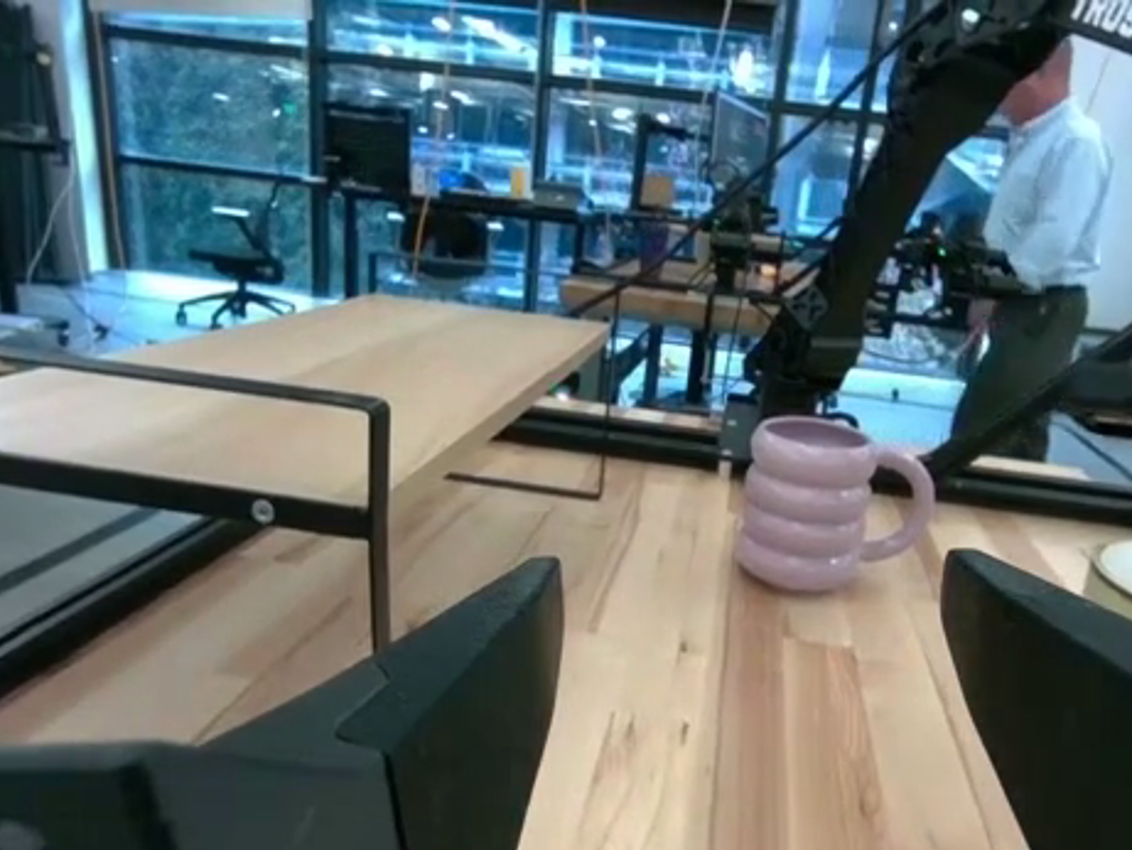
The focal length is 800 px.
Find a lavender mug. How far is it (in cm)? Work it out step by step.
Pixel: (801, 549)
Endpoints: (819, 591), (852, 427)
Span in pixels = sqrt((852 - 819)**2 + (591 - 427)**2) = 167 px
Physical span ~ 11.7 cm
Depth = focal length * physical span / span in pixels = 800 * 11.7 / 167 = 56.0 cm
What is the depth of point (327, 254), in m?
3.90
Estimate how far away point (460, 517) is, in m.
0.60
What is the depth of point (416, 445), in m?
0.30
